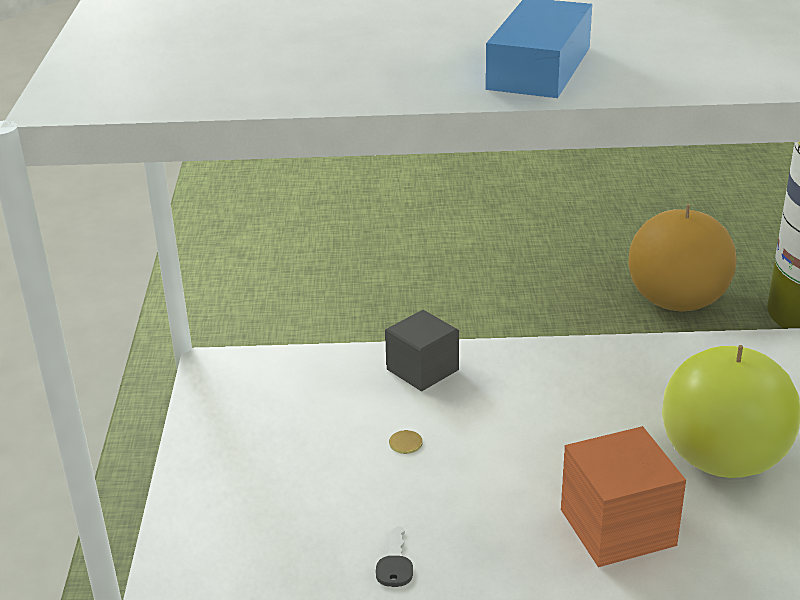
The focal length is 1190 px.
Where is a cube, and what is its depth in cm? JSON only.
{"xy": [422, 350], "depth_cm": 74.0}
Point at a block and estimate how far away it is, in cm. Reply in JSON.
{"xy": [622, 495], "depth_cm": 60.3}
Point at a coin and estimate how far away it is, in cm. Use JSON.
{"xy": [405, 442], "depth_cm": 71.3}
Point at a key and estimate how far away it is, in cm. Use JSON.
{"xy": [394, 563], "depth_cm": 62.8}
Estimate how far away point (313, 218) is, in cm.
98.8
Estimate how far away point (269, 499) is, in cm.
67.7
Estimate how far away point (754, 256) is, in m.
0.918
